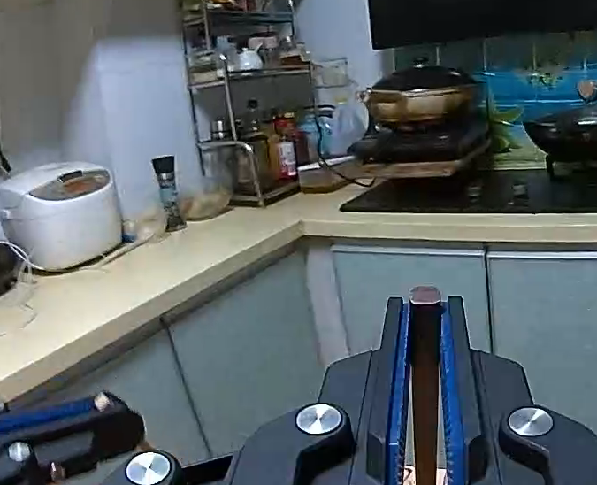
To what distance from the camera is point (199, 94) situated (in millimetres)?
1503

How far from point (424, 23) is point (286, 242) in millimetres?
721

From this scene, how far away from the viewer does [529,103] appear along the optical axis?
55.47 inches

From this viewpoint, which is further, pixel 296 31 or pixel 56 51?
pixel 296 31

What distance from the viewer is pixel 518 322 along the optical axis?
106.0 cm

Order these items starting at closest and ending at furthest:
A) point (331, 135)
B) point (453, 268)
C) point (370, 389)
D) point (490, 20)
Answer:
point (370, 389) → point (453, 268) → point (490, 20) → point (331, 135)

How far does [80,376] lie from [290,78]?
1.187 metres

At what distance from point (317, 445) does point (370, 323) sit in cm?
121.9

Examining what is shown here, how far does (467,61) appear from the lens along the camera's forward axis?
1.473 metres

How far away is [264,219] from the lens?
4.428 ft

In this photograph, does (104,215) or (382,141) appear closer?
(104,215)

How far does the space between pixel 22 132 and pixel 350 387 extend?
1491 mm

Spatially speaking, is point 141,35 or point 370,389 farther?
point 141,35

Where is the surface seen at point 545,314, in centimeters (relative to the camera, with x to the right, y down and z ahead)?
(49.2, 15.5, 102.0)

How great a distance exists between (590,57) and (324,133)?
0.832m

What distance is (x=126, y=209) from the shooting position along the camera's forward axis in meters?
1.331

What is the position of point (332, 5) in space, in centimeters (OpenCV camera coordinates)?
(9.0, -76.2, 165.3)

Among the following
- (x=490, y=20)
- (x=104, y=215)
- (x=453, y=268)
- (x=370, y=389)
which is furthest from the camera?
(x=490, y=20)

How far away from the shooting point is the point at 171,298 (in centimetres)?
96.4

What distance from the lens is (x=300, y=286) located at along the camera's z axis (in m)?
1.315

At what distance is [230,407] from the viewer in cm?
110.6

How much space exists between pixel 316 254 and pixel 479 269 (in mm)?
399

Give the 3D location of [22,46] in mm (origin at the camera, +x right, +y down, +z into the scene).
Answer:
(-792, -498, 1302)
